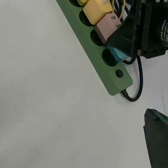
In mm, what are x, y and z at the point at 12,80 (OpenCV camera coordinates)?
(-115, -7, 424)

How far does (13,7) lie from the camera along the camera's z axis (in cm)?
47.5

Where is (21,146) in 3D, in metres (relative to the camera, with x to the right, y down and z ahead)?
(-0.094, 0.094, 0.392)

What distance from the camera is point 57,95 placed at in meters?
0.45

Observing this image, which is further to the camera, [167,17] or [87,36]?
[87,36]

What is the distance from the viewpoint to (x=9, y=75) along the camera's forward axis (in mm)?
424

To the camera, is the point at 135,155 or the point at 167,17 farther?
the point at 135,155

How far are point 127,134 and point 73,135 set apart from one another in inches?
4.44

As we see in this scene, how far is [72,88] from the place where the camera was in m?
0.47

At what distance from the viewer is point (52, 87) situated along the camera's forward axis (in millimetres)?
454

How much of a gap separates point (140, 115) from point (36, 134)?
0.22 m

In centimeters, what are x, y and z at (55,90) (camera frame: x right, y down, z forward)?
(-5.0, 1.2, 45.4)

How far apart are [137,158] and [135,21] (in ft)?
0.82

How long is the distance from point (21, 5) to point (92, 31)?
143 mm

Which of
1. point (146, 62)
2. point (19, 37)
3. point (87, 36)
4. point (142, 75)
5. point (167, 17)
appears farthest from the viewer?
point (146, 62)

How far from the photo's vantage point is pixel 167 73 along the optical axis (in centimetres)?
61.5

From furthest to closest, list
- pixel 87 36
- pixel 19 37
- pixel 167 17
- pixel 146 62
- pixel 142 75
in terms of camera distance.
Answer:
pixel 146 62
pixel 142 75
pixel 87 36
pixel 19 37
pixel 167 17

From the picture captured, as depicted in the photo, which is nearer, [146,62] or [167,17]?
[167,17]

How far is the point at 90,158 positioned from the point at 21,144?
0.392ft

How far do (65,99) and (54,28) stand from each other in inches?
5.63

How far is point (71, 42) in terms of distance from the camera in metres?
0.51

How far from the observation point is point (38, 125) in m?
0.42

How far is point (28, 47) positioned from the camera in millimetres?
460
